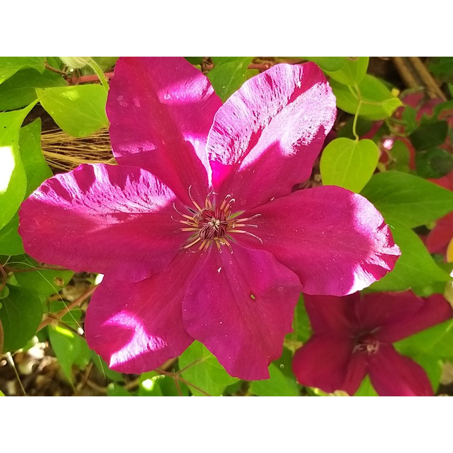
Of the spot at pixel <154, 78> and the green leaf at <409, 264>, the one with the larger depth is the green leaf at <409, 264>.
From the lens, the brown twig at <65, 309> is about 0.28 meters away.
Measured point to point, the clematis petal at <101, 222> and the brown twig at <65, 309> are 0.06 meters apart.
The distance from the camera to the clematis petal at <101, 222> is 0.24 meters.
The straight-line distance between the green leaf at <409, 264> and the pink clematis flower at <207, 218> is 0.09 meters.
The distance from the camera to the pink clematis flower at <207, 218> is 0.26 meters.
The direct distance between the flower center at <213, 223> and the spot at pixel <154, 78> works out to 0.06 meters.
